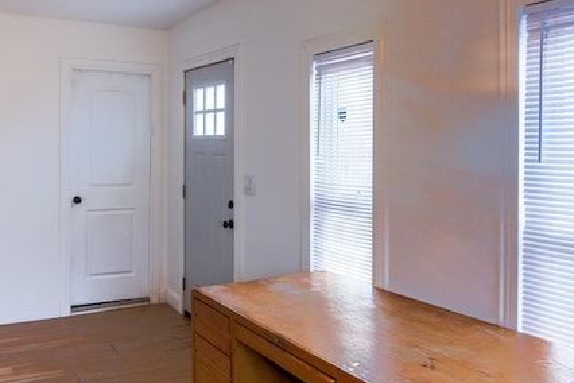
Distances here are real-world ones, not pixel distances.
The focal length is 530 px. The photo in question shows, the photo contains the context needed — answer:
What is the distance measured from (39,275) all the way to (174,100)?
186cm

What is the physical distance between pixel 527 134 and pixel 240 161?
201 centimetres

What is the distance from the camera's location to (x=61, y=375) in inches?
126

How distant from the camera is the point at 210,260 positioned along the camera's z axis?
4014 millimetres

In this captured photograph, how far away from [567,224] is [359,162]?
1008 mm

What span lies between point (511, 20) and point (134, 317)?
141 inches

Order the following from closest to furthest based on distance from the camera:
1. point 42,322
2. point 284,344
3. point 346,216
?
point 284,344 → point 346,216 → point 42,322

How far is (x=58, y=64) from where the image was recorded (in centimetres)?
418

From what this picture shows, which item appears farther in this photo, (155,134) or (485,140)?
(155,134)

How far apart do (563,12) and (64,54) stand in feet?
12.1

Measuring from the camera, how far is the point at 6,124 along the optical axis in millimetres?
3999

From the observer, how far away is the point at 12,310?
4.11m

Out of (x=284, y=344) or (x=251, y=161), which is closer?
(x=284, y=344)

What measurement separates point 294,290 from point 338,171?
689 millimetres

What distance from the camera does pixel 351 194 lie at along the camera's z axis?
2708mm

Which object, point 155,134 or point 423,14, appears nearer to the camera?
point 423,14

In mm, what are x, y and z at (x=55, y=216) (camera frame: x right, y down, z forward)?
(-1923, 209, 4245)

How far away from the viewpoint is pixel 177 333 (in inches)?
157

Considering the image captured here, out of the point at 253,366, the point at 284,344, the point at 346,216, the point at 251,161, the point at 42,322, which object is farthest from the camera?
the point at 42,322

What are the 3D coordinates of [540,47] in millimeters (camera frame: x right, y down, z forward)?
(870, -497, 1891)

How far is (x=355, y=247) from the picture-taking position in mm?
2704

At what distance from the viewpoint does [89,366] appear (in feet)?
11.0

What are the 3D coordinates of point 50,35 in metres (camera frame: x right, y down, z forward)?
(-1.94, -1.28, 4.13)
